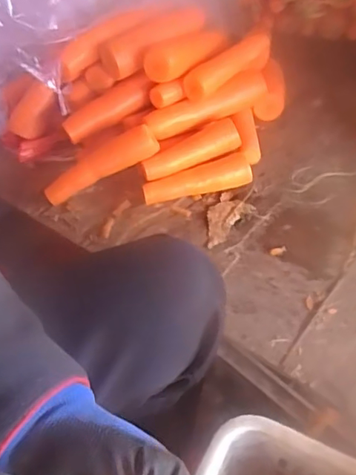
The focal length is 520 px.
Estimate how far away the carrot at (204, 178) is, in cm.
69.5
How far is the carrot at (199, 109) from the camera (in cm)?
71.7
